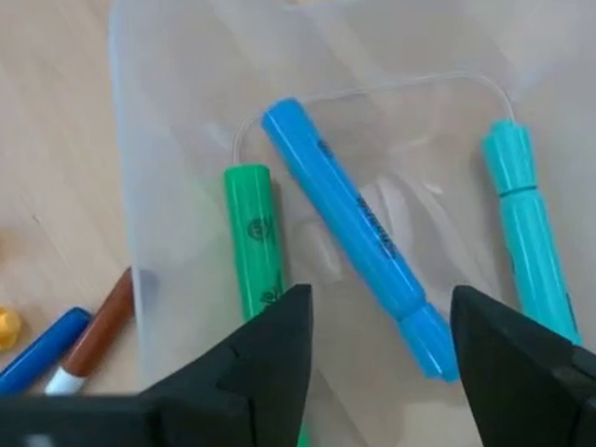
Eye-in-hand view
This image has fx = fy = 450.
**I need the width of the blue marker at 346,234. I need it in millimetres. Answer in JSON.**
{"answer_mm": 16}

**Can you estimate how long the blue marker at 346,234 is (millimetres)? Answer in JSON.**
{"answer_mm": 117}

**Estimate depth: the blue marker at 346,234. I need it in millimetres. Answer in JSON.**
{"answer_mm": 160}

